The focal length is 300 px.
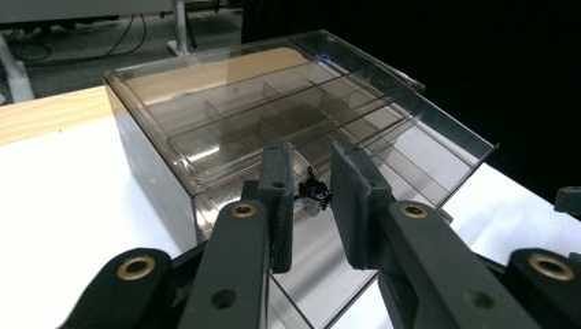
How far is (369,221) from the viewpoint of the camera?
0.266 ft

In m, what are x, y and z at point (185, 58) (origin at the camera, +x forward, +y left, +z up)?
(0.235, 0.083, 0.084)

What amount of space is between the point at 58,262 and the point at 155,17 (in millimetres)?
2285

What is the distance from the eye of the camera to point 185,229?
187 mm

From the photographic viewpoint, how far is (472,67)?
0.71 metres

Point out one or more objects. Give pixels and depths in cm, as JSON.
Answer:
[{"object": "drawer", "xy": [425, 147], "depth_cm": 27.5}]

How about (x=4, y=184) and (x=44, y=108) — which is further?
(x=44, y=108)

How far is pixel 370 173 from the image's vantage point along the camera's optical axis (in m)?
0.09

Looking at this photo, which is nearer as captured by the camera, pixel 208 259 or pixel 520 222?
pixel 208 259

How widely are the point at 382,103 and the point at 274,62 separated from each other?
12.0 cm

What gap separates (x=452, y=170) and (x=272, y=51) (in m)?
0.20

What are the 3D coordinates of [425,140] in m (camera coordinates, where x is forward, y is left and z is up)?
(0.277, -0.126, 0.023)

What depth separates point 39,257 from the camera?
0.21 m

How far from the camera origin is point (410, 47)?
841mm

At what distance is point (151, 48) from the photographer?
175.6 centimetres

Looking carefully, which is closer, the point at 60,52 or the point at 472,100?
the point at 472,100

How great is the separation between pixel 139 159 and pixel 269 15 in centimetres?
123.0

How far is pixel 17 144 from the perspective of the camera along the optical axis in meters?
0.28
